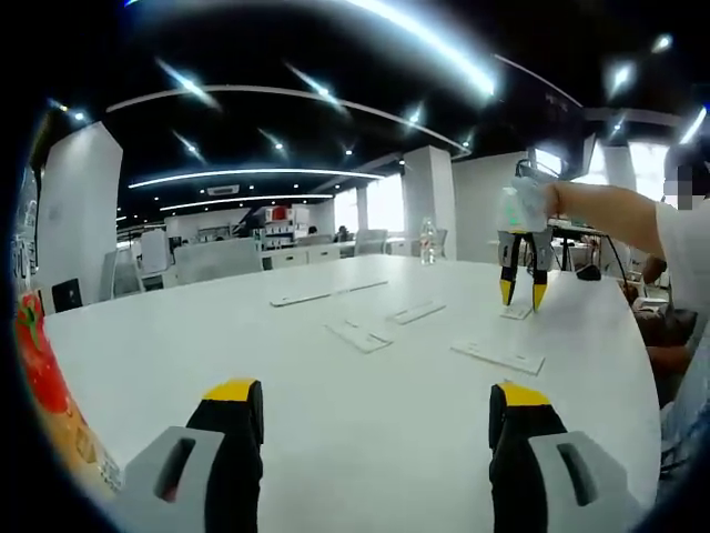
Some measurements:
* **more distant: the spot at pixel <243, 169> or the spot at pixel <199, 335>:** the spot at pixel <243, 169>
* **viewer distance to the spot at pixel <265, 462>:** 4 in
* **the spot at pixel <195, 330> depth (from camera):** 12 in
